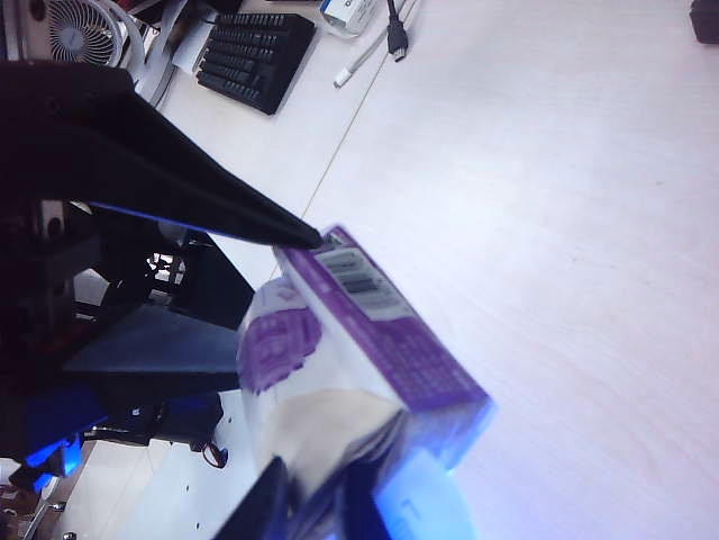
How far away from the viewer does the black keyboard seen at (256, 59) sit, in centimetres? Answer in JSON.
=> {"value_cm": 75.7}
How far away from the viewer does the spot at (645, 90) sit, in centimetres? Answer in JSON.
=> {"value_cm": 31.6}
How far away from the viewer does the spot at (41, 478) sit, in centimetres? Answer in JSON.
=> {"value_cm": 18.4}
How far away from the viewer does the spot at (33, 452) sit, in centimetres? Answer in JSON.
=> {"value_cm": 14.9}
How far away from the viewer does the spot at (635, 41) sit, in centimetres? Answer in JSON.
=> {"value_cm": 33.3}
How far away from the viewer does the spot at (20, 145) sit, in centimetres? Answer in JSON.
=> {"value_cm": 11.9}
